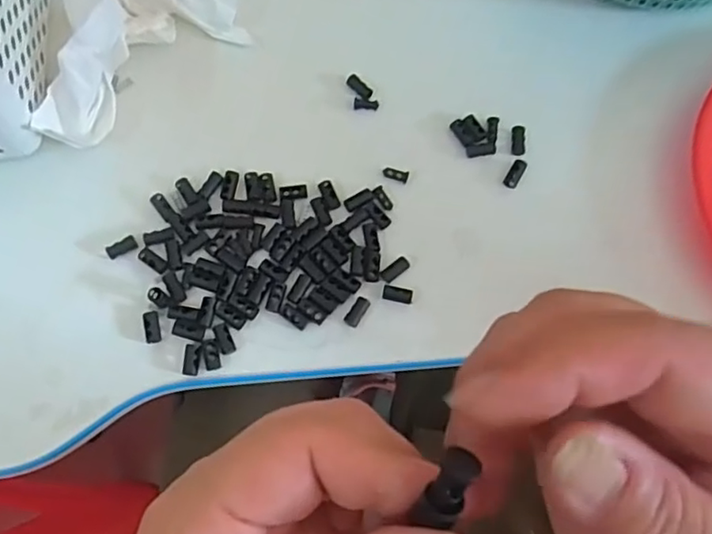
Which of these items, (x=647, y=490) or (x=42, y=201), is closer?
(x=647, y=490)

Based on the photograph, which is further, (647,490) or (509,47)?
(509,47)

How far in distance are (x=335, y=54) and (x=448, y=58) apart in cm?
8.0

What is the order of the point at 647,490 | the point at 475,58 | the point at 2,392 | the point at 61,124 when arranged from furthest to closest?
the point at 475,58 → the point at 61,124 → the point at 2,392 → the point at 647,490

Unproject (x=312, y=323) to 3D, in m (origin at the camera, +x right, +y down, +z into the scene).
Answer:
(-0.027, 0.034, 0.364)

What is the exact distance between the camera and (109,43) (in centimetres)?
37.9

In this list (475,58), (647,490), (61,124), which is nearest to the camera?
(647,490)

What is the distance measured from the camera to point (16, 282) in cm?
36.6

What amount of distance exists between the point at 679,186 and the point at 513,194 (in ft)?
0.329

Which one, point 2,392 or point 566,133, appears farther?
point 566,133

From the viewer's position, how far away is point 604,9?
445 mm

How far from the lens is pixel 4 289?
0.365 meters

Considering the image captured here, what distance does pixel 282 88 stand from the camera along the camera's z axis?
0.411m

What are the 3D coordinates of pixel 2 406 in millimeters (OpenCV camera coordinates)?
(-205, 81, 343)

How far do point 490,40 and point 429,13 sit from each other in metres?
0.048

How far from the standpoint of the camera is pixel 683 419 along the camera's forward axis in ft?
0.418

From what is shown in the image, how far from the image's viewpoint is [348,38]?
16.82 inches

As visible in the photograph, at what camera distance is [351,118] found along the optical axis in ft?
1.339

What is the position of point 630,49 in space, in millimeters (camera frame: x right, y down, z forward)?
(192, -153, 433)

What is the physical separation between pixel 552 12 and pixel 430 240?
20.1 cm

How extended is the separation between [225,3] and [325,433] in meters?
0.358

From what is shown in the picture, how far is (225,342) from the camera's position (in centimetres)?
35.6

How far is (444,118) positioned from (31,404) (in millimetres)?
314
